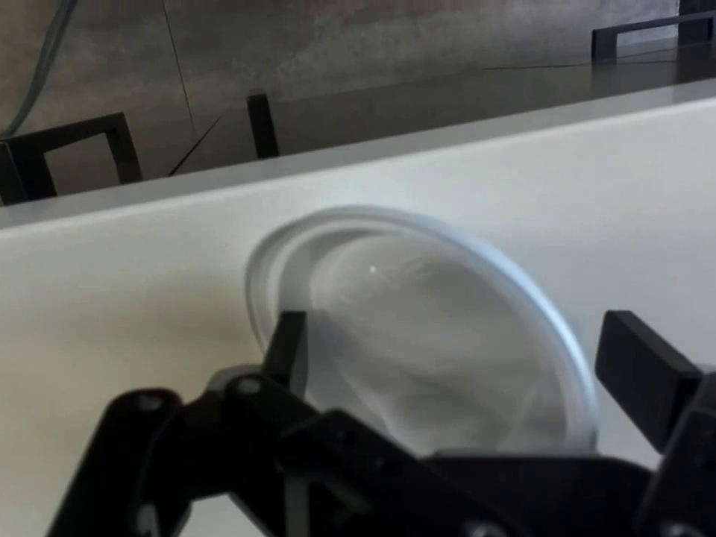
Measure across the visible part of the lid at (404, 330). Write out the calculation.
Physical size: about 9.4 cm
Opposite edges: (254, 330), (570, 330)
Size in pixels = 570 - 254 = 316 px
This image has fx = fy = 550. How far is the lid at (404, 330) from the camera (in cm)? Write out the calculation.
Depth = focal length * physical size / size in pixels = 550 * 9.4 / 316 = 16.4 cm
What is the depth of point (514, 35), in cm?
99.3
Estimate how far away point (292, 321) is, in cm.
14.6
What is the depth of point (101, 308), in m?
0.150
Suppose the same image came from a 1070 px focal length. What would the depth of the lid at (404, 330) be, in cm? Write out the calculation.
Depth = focal length * physical size / size in pixels = 1070 * 9.4 / 316 = 31.8 cm
